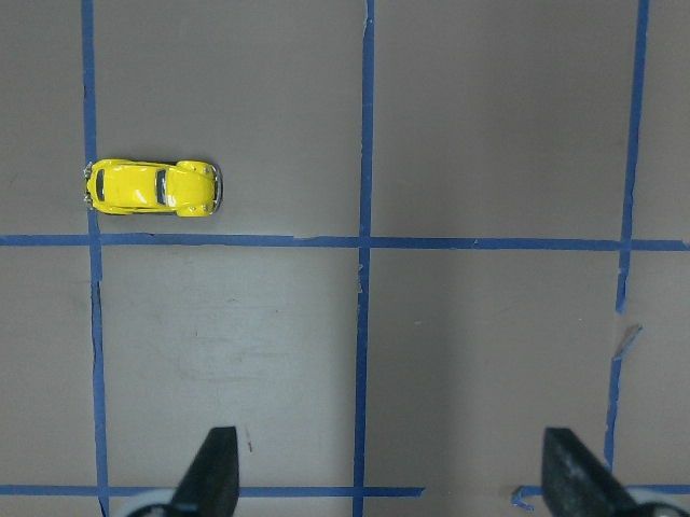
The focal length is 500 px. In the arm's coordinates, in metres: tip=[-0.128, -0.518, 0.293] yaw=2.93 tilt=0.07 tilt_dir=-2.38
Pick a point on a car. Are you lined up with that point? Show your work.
Car: at (121, 187)
Where the gripper would land: (351, 304)
Error right in the image ≈ -0.189 m
Error up in the image ≈ 0.107 m
Image right, in the arm's axes = (cos(yaw), sin(yaw)) = (cos(2.93), sin(2.93)) = (-0.978, 0.210)
Image up, in the arm's axes = (-sin(yaw), cos(yaw)) = (-0.210, -0.978)
Move = error right × image right + error up × image up = -0.189 × (-0.978, 0.210) + 0.107 × (-0.210, -0.978) = (0.162, -0.144) m
Goal = tip + move = (-0.128, -0.518) + (0.162, -0.144) = (0.034, -0.662) m
Distance to move = √(0.162² + (-0.144)²) = 0.217 m
Lined up (within 0.02 m)? 0.217 ≥ 0.02, so no
